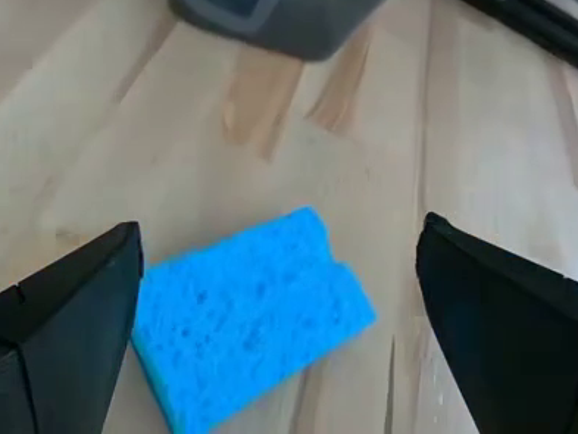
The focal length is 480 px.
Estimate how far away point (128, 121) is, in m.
0.249
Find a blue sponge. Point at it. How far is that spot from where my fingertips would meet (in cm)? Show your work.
Where the fingertips would meet: at (287, 248), depth ~ 10.9 cm
Blue sponge: at (247, 309), depth ~ 20.0 cm
Ahead = object depth - fingertip depth = 20.0 - 10.9 = 9.1 cm
Right of the fingertips ~ -0.8 cm
Down from the fingertips ~ 4.1 cm
Straight-line distance = sqrt(ahead**2 + right**2 + down**2) = sqrt(9.1**2 + (-0.8)**2 + 4.1**2) = 10.0 cm
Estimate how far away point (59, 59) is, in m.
0.253
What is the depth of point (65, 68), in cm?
25.2
